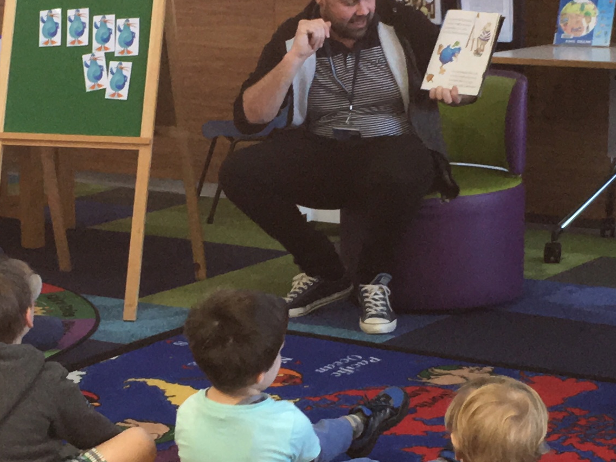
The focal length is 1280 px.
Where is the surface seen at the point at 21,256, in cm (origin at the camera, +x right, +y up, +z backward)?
(-128, -11, -571)

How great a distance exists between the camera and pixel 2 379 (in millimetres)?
2673

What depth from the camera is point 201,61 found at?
697 centimetres

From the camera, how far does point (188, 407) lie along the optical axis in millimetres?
2700

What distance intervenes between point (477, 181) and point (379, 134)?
0.42 meters

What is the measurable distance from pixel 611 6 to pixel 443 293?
1.75 metres

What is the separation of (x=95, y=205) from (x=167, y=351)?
2.74 m

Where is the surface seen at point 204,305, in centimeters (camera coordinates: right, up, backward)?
(-22, -16, -272)

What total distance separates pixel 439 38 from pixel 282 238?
0.93 meters

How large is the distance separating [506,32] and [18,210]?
2.55 meters

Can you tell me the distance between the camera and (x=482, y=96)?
4.92 meters

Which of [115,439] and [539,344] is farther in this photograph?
[539,344]

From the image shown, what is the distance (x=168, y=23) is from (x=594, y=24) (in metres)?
1.94

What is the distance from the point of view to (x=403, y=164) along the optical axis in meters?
4.52

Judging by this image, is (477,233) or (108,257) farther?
(108,257)

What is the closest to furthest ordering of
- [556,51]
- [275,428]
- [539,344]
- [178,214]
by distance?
1. [275,428]
2. [539,344]
3. [556,51]
4. [178,214]

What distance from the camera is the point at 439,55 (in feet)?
15.1

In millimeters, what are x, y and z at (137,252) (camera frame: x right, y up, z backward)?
(-623, -80, -4677)

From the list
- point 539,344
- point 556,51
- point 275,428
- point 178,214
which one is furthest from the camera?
point 178,214

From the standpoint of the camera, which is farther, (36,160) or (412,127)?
(36,160)

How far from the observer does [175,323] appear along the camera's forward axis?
461cm

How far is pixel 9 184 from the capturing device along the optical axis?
275 inches

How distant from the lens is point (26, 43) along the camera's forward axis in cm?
497
